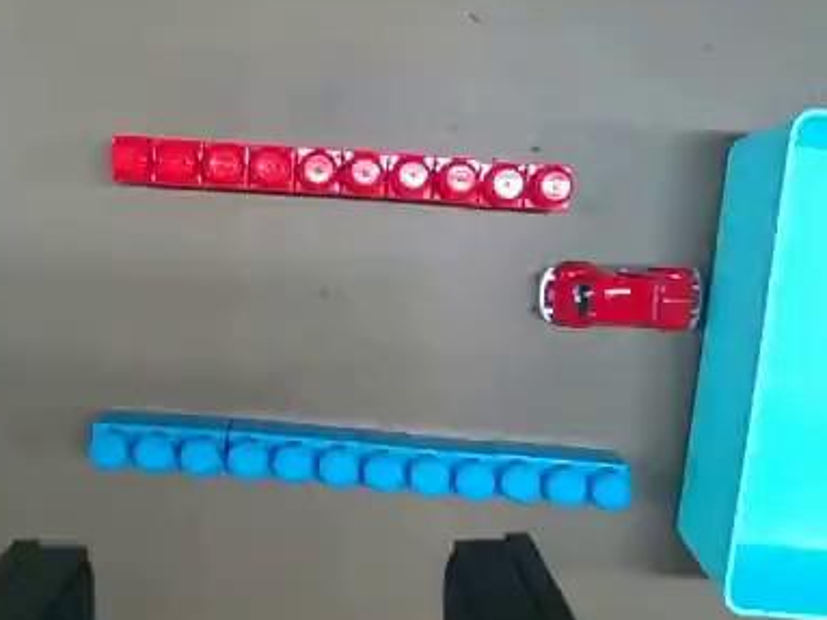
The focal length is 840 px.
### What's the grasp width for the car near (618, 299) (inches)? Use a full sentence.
To fit around the car near (618, 299), the fingers should spread 1.6 in.

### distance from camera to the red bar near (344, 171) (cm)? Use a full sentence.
The distance from the camera to the red bar near (344, 171) is 54.7 cm.

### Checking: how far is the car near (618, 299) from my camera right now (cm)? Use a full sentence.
The camera sees the car near (618, 299) at a depth of 58.9 cm.

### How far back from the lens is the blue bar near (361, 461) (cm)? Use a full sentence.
From the viewpoint of this photo, the blue bar near (361, 461) is 55.8 cm away.

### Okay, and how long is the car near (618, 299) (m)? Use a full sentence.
Measured along its longest side, the car near (618, 299) is about 0.112 m.

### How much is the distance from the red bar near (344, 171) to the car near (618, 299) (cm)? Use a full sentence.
The red bar near (344, 171) and the car near (618, 299) are 21.6 cm apart.

